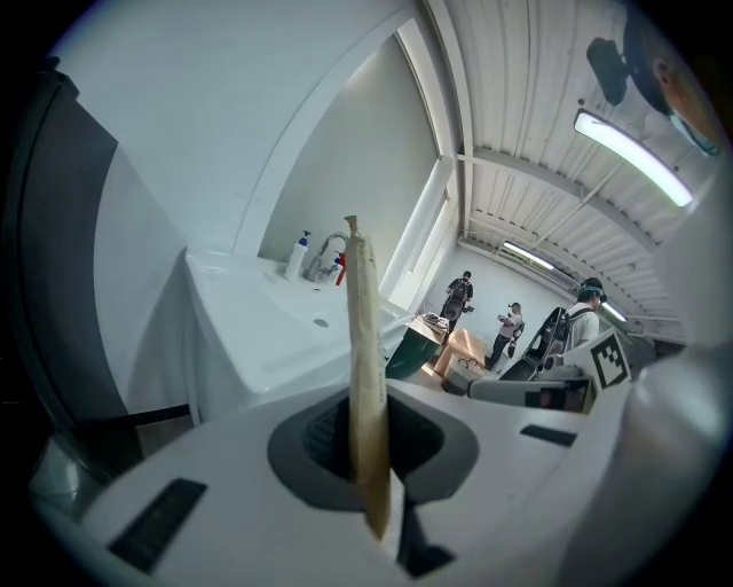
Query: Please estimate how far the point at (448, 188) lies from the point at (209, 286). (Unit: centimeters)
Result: 303 cm
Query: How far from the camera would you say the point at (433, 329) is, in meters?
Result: 2.41 m
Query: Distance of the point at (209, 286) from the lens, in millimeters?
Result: 324 mm
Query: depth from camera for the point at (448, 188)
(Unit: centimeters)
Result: 229 cm
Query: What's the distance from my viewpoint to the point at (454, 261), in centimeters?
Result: 411 cm
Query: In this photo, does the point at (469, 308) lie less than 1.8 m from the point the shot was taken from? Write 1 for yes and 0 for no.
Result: 0
